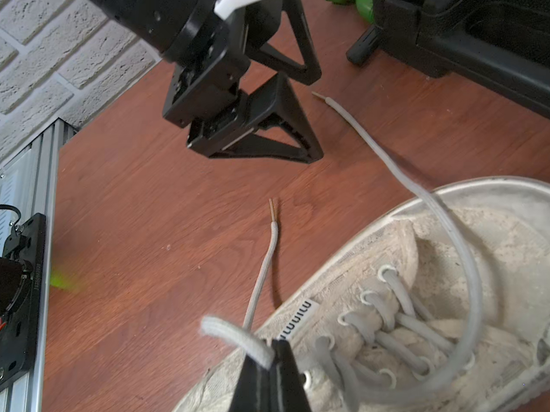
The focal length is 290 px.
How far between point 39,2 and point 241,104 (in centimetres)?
45.4

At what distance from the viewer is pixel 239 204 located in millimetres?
260

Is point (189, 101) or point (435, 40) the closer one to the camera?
point (189, 101)

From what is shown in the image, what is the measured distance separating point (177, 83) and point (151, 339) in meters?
0.194

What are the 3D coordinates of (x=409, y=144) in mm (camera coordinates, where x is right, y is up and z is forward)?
(98, 43, 212)

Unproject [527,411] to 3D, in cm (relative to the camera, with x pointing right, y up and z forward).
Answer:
(11.5, -8.7, 13.8)

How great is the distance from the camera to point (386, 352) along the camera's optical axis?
12.1cm

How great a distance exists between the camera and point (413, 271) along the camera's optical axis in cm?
13.6

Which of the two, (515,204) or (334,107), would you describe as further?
(334,107)

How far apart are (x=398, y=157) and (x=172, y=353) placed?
22.2 centimetres

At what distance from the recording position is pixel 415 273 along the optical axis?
0.137m

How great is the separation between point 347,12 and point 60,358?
434 mm

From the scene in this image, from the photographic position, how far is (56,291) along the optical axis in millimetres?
324

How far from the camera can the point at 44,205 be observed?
414mm

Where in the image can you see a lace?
(234, 335)

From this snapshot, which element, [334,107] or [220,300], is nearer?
[220,300]

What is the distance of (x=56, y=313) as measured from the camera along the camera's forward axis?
0.309 meters

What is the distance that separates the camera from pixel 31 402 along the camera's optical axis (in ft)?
0.893
